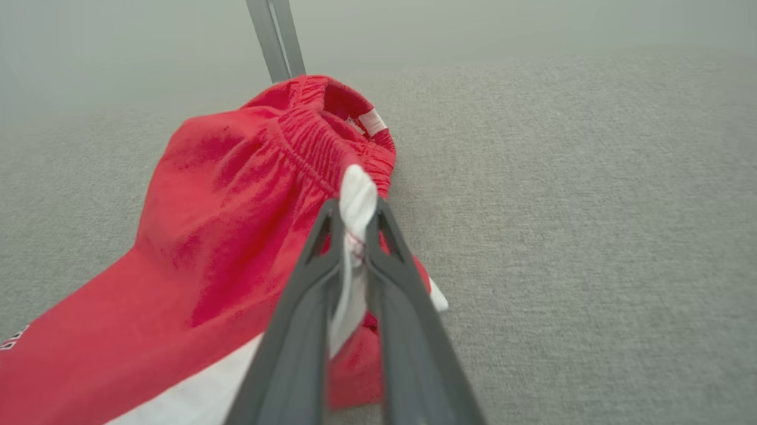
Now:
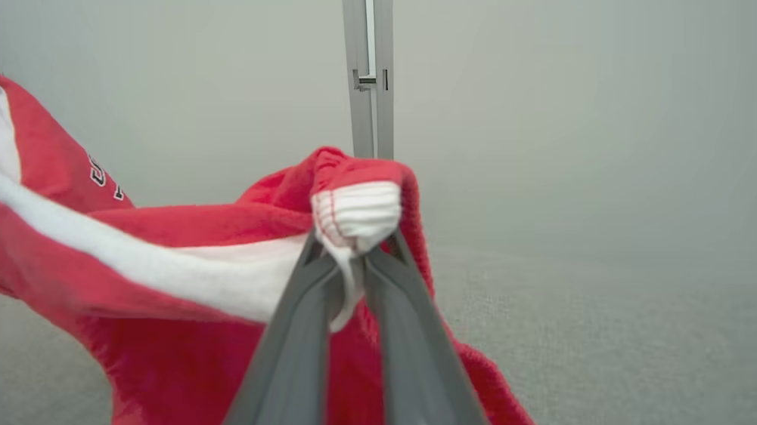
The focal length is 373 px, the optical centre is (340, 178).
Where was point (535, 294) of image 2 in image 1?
[410, 77]
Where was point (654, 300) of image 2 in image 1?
[503, 62]
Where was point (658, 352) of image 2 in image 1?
[500, 86]
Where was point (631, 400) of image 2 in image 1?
[475, 113]
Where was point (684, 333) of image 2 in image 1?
[522, 72]
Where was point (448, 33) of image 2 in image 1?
out of view
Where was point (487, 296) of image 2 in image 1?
[371, 86]
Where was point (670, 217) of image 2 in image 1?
[540, 32]
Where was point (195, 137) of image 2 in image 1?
[90, 53]
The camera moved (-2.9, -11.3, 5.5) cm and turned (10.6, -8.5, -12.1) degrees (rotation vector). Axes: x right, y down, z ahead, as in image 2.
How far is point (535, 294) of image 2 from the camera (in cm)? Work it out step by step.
In image 1: (410, 77)
Lens distortion: small
With the camera's turn undone = (410, 77) rotated by (-10.6, 8.5, 12.1) degrees = (479, 168)
Shift in y = 168 − 294 = -126 px
Pixels from centre = 168 − 178 = -10 px
Depth = (focal length × move down − pixels from centre × move ahead) / shift = (373 × (-11.3) − (-10) × 5.5) / (-126) = (-4214.9 − (-55)) / (-126) = -4159.9 / (-126) = 33.0 cm
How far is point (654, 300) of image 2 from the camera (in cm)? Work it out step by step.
In image 1: (503, 62)
Lens distortion: too large to triangulate
Estimated depth ≈ 31.2 cm
